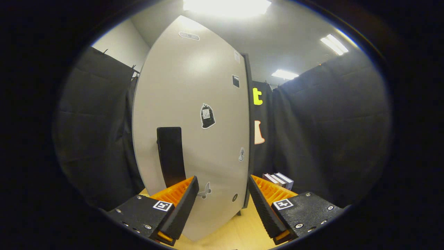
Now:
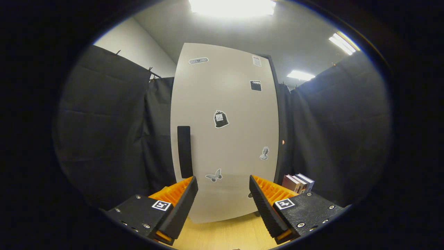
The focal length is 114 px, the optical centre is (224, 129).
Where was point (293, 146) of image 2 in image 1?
[274, 144]
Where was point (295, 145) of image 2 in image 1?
[275, 143]
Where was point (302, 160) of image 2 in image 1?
[284, 159]
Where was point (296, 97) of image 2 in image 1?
[278, 96]
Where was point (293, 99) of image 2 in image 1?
[275, 97]
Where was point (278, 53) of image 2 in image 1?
[264, 52]
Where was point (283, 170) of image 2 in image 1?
[264, 168]
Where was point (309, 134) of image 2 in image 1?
[290, 132]
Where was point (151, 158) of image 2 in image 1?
[132, 157]
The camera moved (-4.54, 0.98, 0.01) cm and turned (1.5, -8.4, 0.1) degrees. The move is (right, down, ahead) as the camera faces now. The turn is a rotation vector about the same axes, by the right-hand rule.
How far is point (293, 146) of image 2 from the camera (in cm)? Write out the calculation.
Same point in image 1: (274, 144)
Lens distortion: too large to triangulate
Estimated depth: about 120.6 cm
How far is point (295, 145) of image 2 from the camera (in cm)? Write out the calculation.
Same point in image 1: (275, 143)
Lens distortion: too large to triangulate
Estimated depth: about 117.1 cm
